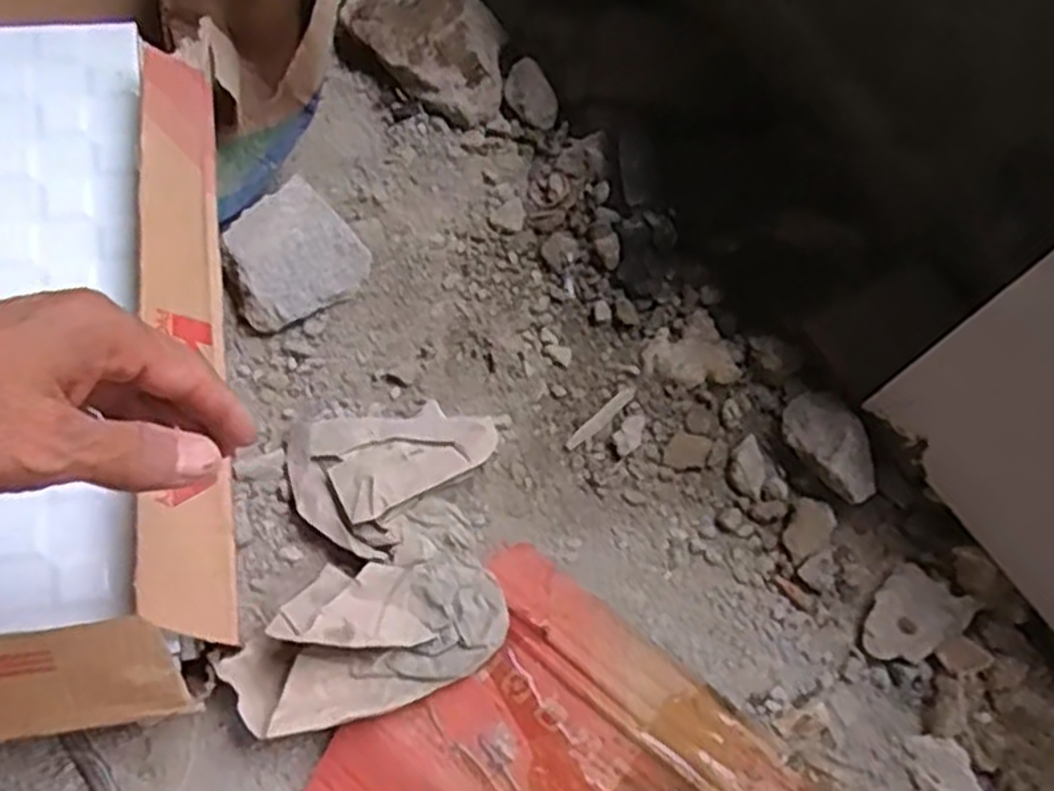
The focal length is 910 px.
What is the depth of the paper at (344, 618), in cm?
54.3
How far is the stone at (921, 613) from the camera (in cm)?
55.2
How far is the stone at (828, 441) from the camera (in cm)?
58.3
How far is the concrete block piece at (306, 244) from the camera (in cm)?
62.0
